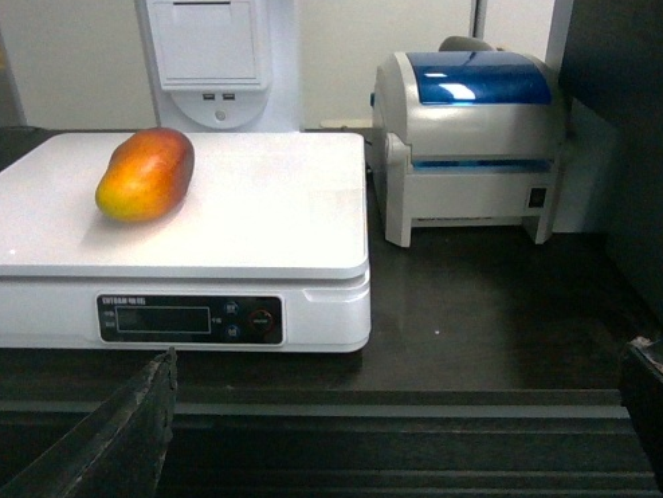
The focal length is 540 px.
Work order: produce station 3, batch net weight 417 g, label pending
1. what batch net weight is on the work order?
The batch net weight is 417 g.
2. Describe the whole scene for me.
A red and yellow mango sits on the white platform of a digital scale, with a dark control panel on the front. To the right is a white and grey printer with a blue translucent lid, on a dark surface. Dark gripper parts show at the lower left and right edges.
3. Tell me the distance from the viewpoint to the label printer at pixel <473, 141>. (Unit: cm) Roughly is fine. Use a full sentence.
From where the picture was taken, the label printer at pixel <473, 141> is about 51 centimeters away.
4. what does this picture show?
A mango on a white digital scale next to a printer with a blue lid, seen from a gripper camera.
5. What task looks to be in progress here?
Weighing a mango
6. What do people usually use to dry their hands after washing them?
A towel
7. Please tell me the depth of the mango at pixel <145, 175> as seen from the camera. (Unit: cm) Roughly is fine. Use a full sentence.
The mango at pixel <145, 175> has a depth from the camera of 41 centimeters.
